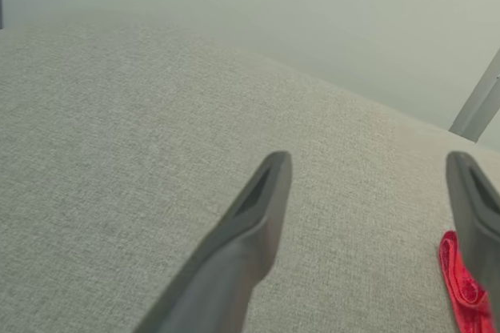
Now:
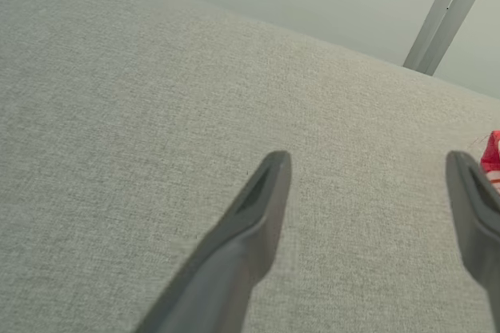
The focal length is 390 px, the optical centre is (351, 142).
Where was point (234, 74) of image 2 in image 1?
[316, 132]
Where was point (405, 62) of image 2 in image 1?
[451, 126]
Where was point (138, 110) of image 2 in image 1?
[244, 157]
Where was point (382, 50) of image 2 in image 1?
[431, 113]
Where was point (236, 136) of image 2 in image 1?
[320, 186]
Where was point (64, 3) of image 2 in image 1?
[182, 60]
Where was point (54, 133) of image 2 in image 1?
[183, 170]
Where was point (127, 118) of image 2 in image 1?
[236, 163]
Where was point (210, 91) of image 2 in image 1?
[298, 145]
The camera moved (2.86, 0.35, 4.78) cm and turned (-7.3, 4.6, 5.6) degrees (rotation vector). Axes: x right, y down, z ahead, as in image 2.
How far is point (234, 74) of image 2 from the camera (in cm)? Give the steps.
Same point in image 1: (316, 132)
Lens distortion: small
Without the rotation = (316, 132) rotated by (7.3, -4.6, -5.6) degrees = (280, 87)
Parallax in x = 280 - 234 = 46 px
Pixels from centre = 280 - 351 = -71 px
Depth = (focal length × move right - pixels from centre × move ahead) / parallax = (390 × 2.86 - (-71) × 4.78) / 46 = (1115.4 - (-339.38)) / 46 = 1454.78 / 46 = 31.6 cm
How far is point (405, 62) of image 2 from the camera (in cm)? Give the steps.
Same point in image 1: (451, 126)
Lens distortion: small
Without the rotation = (451, 126) rotated by (7.3, -4.6, -5.6) degrees = (415, 68)
Parallax in x = 415 - 405 = 10 px
Pixels from centre = 415 - 351 = 64 px
Depth = (focal length × move right - pixels from centre × move ahead) / parallax = (390 × 2.86 - 64 × 4.78) / 10 = (1115.4 - 305.92) / 10 = 809.48 / 10 = 80.9 cm
